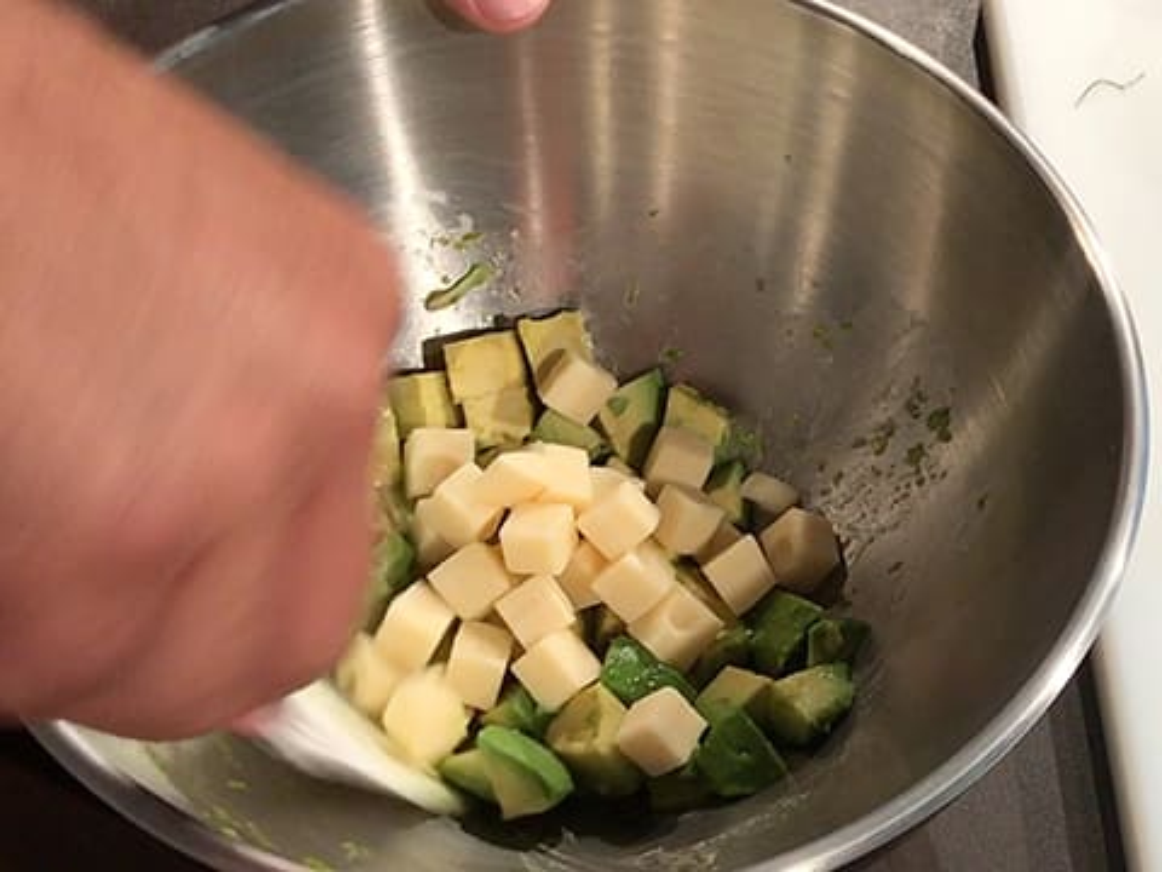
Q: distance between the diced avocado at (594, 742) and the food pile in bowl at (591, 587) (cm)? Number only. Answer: 5.1
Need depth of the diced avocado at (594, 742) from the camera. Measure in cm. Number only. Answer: 62.4
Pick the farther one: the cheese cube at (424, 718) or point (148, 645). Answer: cheese cube at (424, 718)
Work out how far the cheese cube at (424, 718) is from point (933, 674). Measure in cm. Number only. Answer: 11.7
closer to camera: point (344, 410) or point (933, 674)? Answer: point (344, 410)
